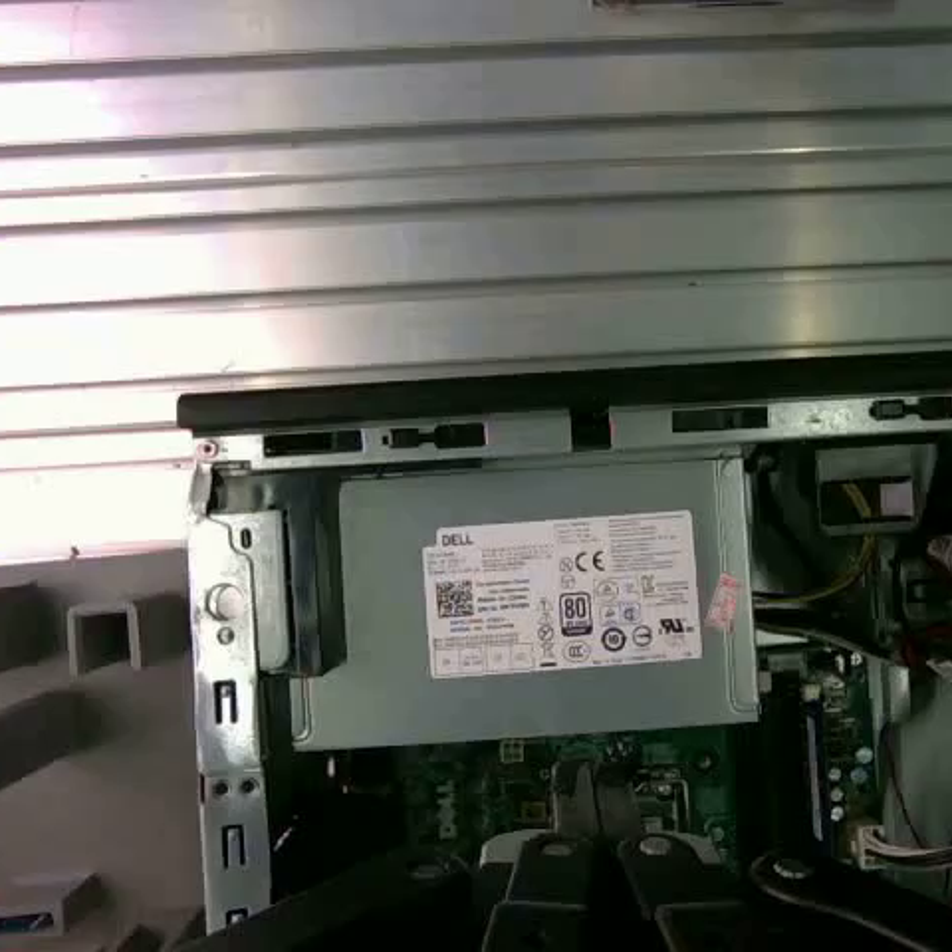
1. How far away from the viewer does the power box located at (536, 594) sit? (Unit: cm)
About 22.4 cm
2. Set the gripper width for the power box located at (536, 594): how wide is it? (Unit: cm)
About 7.6 cm
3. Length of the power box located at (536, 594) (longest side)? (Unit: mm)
About 114 mm
